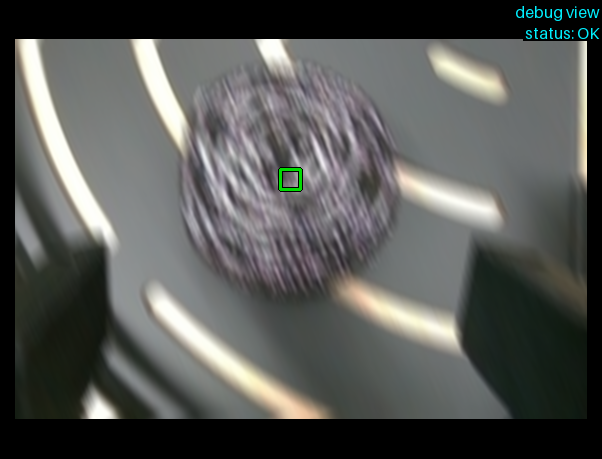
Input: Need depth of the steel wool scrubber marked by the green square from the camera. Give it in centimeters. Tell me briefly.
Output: Estimated at 11.9 centimetres.
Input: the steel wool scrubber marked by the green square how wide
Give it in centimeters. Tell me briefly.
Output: roughly 5.4 centimetres
